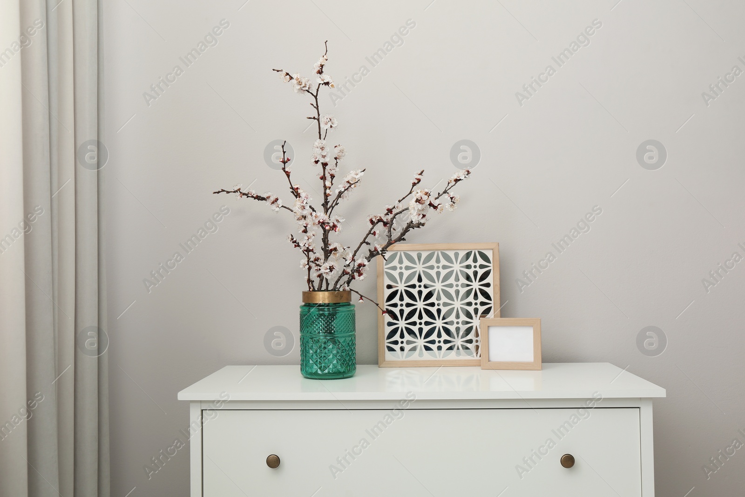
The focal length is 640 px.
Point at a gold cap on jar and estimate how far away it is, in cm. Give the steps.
Pixel: (326, 296)
Edge pixels: (302, 298), (351, 296)
Apparent size = √((351 - 302)² + (298 - 296)²) = 49 px
True size ≈ 9.6 cm
Distance = focal length × true size / apparent size = 640 × 9.6 / 49 = 125.4 cm
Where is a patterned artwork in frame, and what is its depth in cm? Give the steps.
Pixel: (436, 302)
Edge pixels: (389, 365), (485, 243)
Apparent size = √((485 - 389)² + (365 - 243)²) = 155 px
True size ≈ 34.3 cm
Distance = focal length × true size / apparent size = 640 × 34.3 / 155 = 141.6 cm
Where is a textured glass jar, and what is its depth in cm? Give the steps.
Pixel: (327, 336)
Edge pixels: (326, 292), (328, 378)
Apparent size = √((328 - 326)² + (378 - 292)²) = 86 px
True size ≈ 17.2 cm
Distance = focal length × true size / apparent size = 640 × 17.2 / 86 = 128.0 cm
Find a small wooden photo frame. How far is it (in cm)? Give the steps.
Pixel: (510, 343)
Edge pixels: (481, 340), (540, 346)
Apparent size = √((540 - 481)² + (346 - 340)²) = 59 px
True size ≈ 12.3 cm
Distance = focal length × true size / apparent size = 640 × 12.3 / 59 = 133.4 cm
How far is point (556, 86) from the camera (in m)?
1.485
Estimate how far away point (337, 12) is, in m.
1.498
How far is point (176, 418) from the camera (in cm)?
146.8
